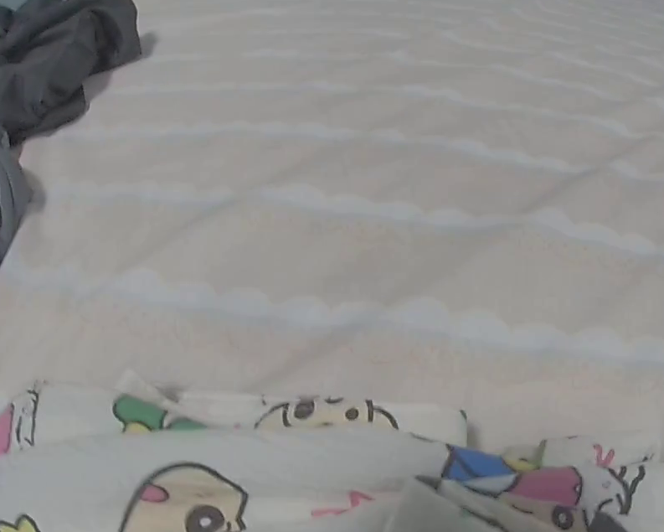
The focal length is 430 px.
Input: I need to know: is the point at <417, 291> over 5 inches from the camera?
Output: Yes
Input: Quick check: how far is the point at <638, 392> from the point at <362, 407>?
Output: My estimate is 4.8 inches.
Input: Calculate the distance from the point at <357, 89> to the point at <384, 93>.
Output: 1.0 inches or so.
